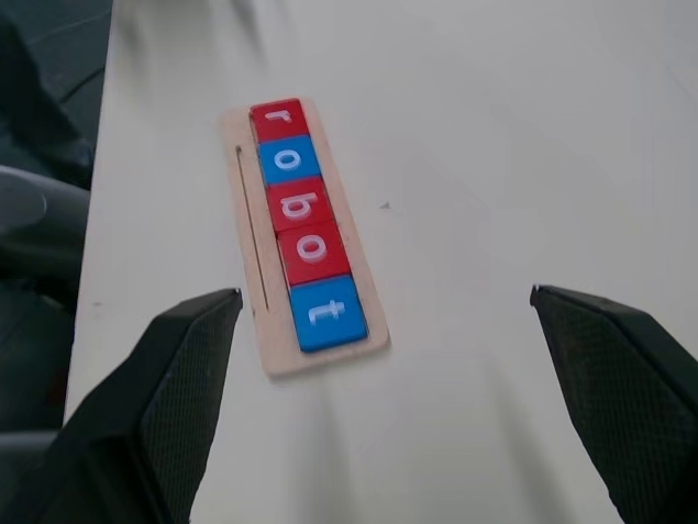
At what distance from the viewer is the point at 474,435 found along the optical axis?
204 mm

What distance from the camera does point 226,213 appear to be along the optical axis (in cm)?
25.6

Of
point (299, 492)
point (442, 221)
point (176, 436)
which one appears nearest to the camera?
point (176, 436)

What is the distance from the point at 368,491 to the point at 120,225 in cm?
19.7

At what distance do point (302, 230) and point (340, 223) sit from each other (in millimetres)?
24

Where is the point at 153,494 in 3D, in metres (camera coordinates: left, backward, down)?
(0.027, -0.060, 0.033)

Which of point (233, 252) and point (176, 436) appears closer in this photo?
point (176, 436)

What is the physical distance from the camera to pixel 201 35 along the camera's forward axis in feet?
1.08

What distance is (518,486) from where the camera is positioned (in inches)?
7.61

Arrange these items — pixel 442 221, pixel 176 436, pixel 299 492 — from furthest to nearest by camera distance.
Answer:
pixel 442 221
pixel 299 492
pixel 176 436

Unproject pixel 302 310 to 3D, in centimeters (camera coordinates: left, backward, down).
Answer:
(2.4, -22.3, 2.5)

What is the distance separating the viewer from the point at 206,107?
29.3 centimetres

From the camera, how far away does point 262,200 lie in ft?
0.84

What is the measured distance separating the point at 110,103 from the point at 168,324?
0.925ft

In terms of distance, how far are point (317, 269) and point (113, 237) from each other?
12.1cm

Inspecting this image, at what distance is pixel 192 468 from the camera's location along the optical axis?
7.2 cm

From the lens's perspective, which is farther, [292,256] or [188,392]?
[292,256]

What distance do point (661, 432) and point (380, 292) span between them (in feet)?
0.58

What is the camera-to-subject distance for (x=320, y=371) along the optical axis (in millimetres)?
215

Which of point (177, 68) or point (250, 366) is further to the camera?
point (177, 68)

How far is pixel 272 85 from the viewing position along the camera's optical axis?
0.30m

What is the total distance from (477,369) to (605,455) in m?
0.14

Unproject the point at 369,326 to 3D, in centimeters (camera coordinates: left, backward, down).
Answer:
(-1.1, -22.6, 3.4)
